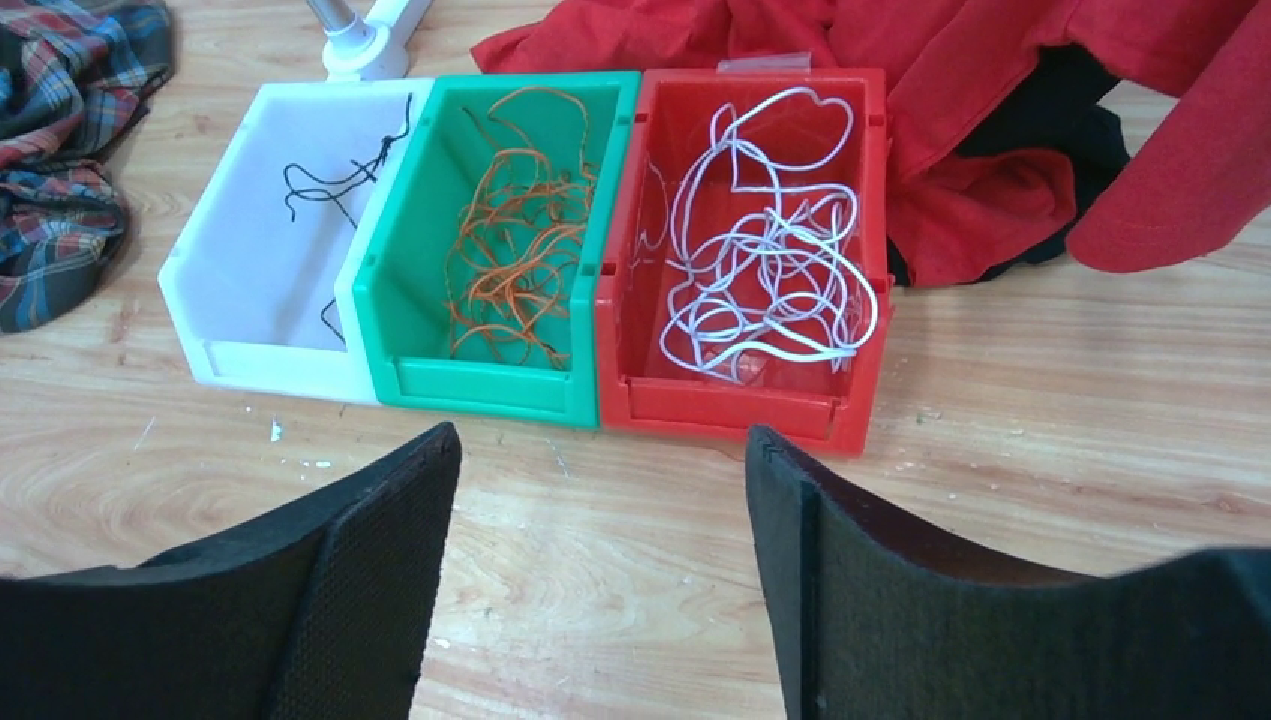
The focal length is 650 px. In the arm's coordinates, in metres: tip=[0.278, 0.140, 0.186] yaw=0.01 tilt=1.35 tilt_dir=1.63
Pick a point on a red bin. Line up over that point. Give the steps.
Red bin: pixel (810, 398)
Spot straight below the gripper: (687, 569)
Gap right in the picture ≈ 0.061 m
Gap up in the picture ≈ 0.061 m
Picture right, in the arm's axes = (cos(yaw), sin(yaw)) = (cos(0.01), sin(0.01)) = (1.000, 0.010)
Picture up, in the arm's axes = (-sin(yaw), cos(yaw)) = (-0.010, 1.000)
Move = gap right * picture right + gap up * picture up = 0.061 * (1.000, 0.010) + 0.061 * (-0.010, 1.000) = (0.060, 0.062) m
New position = tip + move = (0.278, 0.140) + (0.060, 0.062) = (0.338, 0.202) m
Length of the move = sqrt(0.060^2 + 0.062^2) = 0.086 m
Lined up already (within 0.02 m)? 0.086 >= 0.02, so no
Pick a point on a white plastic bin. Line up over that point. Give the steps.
White plastic bin: pixel (254, 278)
Spot straight below the gripper: (687, 569)
Gap right in the picture ≈ -0.252 m
Gap up in the picture ≈ 0.168 m
Picture right, in the arm's axes = (cos(yaw), sin(yaw)) = (cos(0.01), sin(0.01)) = (1.000, 0.010)
Picture up, in the arm's axes = (-sin(yaw), cos(yaw)) = (-0.010, 1.000)
Move = gap right * picture right + gap up * picture up = -0.252 * (1.000, 0.010) + 0.168 * (-0.010, 1.000) = (-0.254, 0.165) m
New position = tip + move = (0.278, 0.140) + (-0.254, 0.165) = (0.024, 0.305) m
Length of the move = sqrt((-0.254)^2 + 0.165^2) = 0.303 m
Lined up already (within 0.02 m)? 0.303 >= 0.02, so no
